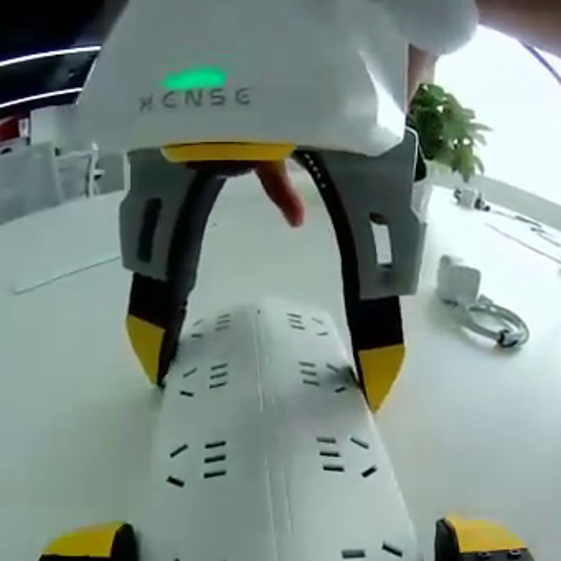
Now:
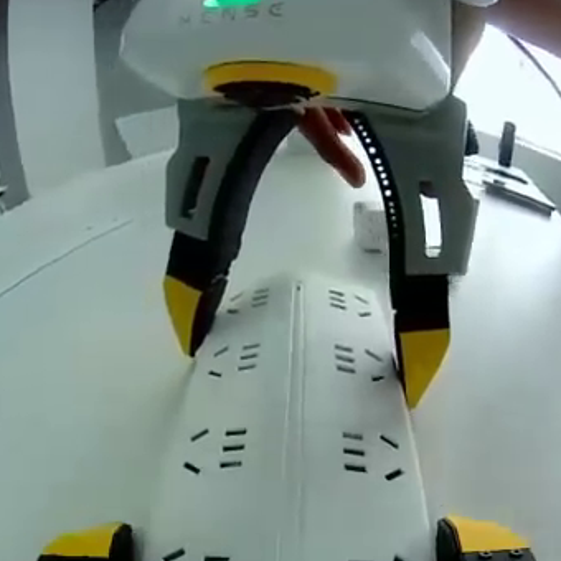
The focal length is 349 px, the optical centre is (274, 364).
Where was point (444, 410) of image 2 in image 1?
[492, 454]
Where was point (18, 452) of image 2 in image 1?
[91, 405]
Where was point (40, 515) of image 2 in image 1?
[100, 463]
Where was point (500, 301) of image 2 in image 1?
[558, 371]
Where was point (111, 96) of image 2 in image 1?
hidden
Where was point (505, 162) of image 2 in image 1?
out of view
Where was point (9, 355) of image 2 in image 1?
[96, 320]
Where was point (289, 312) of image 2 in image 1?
moved
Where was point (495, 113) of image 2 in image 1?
out of view
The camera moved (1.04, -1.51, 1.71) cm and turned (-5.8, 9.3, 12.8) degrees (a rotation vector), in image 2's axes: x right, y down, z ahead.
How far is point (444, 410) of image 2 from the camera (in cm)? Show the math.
Same point in image 1: (492, 454)
Lens distortion: too large to triangulate
Estimated depth ≈ 15.9 cm
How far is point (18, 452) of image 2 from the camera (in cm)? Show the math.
Same point in image 1: (91, 405)
Lens distortion: too large to triangulate
Estimated depth ≈ 14.3 cm
